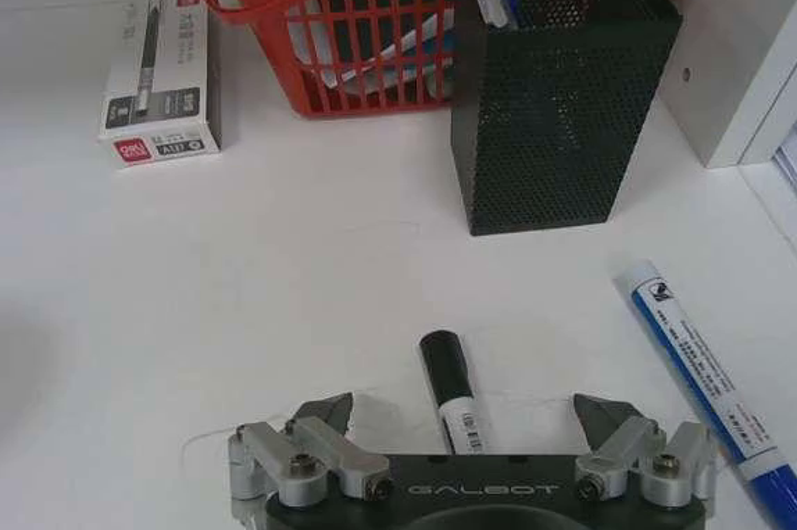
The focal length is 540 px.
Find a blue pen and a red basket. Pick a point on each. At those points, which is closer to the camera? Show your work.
Blue pen: pixel (760, 462), depth ≈ 19.6 cm
Red basket: pixel (335, 32), depth ≈ 26.5 cm
Comparison: 19.6 < 26.5
Answer: blue pen
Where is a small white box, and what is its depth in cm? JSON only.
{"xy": [161, 92], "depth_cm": 29.9}
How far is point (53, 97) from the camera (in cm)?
33.3
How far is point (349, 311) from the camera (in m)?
0.245
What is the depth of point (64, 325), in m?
0.241
